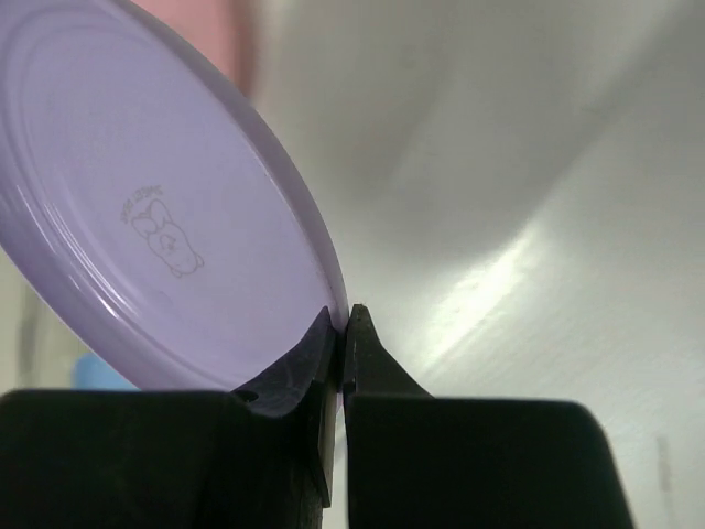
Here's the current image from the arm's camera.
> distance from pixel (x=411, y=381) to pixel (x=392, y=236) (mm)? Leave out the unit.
219
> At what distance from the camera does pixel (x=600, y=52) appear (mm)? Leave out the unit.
210
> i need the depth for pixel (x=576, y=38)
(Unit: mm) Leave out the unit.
214
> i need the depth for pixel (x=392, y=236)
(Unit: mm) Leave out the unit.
296
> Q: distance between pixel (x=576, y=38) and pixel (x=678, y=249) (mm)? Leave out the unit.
117
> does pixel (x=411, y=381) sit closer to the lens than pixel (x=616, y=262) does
yep
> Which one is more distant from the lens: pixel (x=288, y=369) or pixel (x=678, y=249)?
pixel (x=678, y=249)
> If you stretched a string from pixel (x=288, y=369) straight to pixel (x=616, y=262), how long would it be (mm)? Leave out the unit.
208
